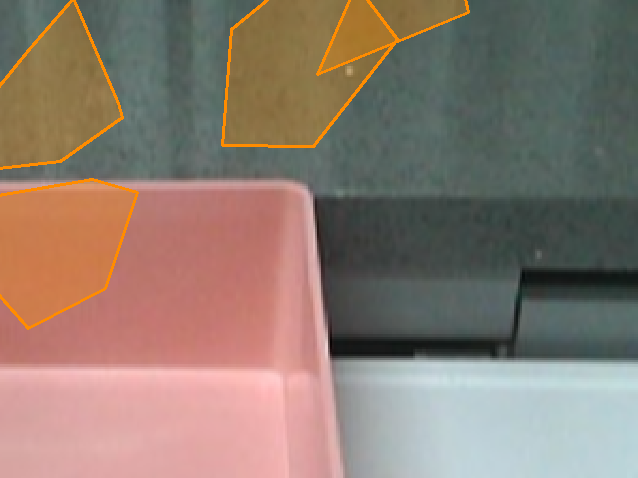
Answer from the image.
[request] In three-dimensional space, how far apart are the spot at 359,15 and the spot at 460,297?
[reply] 262 millimeters
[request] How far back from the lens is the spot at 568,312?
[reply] 621 millimeters
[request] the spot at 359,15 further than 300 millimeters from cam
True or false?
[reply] True
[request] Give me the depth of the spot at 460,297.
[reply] 613 millimeters
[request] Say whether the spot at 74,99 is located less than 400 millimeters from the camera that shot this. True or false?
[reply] False
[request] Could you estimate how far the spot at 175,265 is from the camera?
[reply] 561 millimeters
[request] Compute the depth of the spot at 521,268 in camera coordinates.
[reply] 599 millimeters
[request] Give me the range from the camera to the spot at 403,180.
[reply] 588 millimeters
